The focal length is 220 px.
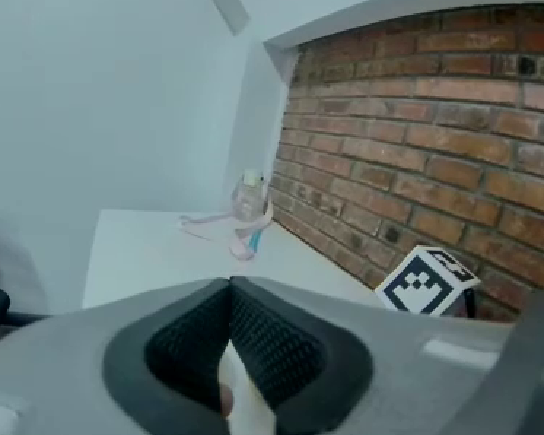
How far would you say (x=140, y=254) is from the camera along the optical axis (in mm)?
442

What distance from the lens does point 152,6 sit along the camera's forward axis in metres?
0.48

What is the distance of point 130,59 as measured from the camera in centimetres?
52.9

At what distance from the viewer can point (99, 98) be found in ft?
1.73

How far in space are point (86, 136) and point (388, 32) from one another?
3.297 ft

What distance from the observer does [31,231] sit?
0.55 meters

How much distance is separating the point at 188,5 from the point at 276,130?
24.27 inches

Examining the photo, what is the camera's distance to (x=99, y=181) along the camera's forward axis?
2.088 ft

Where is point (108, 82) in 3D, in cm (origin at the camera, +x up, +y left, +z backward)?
(44.3, 54.5, -52.2)

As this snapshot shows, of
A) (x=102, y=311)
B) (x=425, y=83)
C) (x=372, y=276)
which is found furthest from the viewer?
(x=372, y=276)

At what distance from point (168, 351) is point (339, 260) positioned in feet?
2.06

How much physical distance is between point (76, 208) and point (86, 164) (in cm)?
17.6

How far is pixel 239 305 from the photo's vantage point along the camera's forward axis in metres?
0.10

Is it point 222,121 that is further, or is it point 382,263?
point 222,121

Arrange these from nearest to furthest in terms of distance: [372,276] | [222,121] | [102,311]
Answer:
1. [102,311]
2. [372,276]
3. [222,121]

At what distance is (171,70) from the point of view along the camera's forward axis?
0.62m

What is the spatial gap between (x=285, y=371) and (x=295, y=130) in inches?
31.17

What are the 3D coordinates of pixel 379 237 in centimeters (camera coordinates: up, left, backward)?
(-5.5, -27.0, -55.1)

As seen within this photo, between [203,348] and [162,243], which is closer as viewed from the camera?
[203,348]

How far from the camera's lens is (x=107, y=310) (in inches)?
2.62

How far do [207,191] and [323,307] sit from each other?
83.4 cm

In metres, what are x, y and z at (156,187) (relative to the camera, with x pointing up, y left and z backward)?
(0.104, 0.435, -0.758)

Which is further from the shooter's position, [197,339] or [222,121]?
[222,121]
